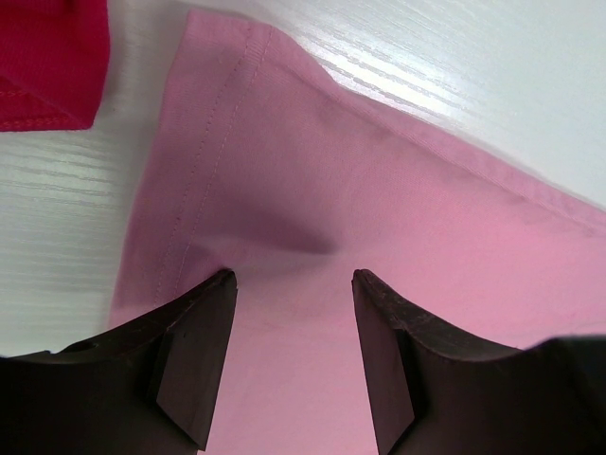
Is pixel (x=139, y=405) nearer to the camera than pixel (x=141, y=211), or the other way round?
pixel (x=139, y=405)
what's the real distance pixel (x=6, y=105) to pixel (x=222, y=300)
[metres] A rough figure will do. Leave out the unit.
0.08
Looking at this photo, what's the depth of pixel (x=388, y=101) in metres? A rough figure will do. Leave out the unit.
0.13
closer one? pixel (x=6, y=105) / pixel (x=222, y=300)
pixel (x=6, y=105)
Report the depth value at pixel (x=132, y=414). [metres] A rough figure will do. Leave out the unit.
0.07
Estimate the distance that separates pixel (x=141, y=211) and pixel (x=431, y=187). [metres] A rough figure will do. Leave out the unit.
0.11
